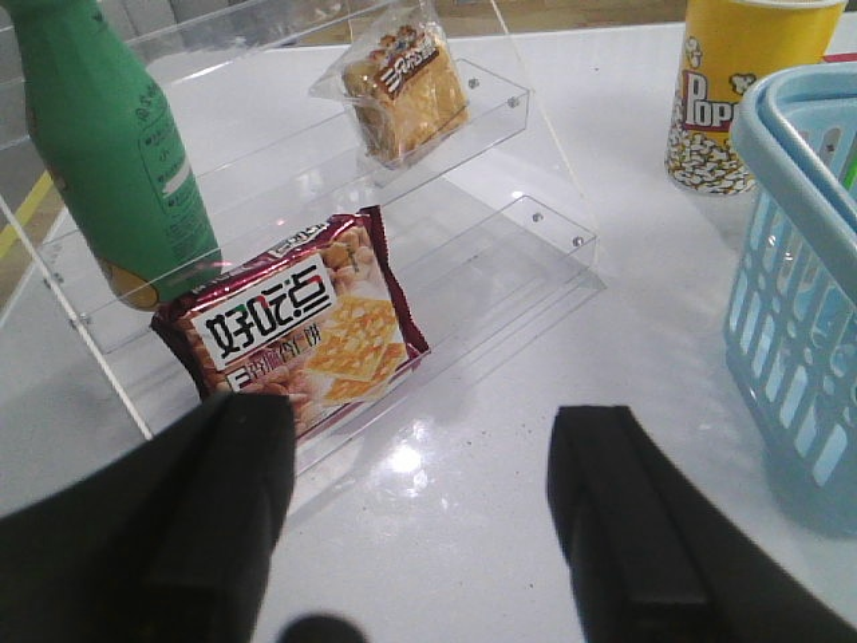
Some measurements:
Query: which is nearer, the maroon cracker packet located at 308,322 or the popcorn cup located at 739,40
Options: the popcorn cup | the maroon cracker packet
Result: the maroon cracker packet
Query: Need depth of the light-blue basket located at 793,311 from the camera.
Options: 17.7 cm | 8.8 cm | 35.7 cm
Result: 35.7 cm
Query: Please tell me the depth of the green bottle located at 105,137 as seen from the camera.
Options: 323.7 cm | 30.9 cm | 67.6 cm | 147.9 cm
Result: 30.9 cm
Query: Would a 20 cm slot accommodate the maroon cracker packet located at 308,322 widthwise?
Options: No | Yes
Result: Yes
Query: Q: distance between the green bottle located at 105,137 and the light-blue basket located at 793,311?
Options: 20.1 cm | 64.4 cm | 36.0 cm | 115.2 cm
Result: 36.0 cm
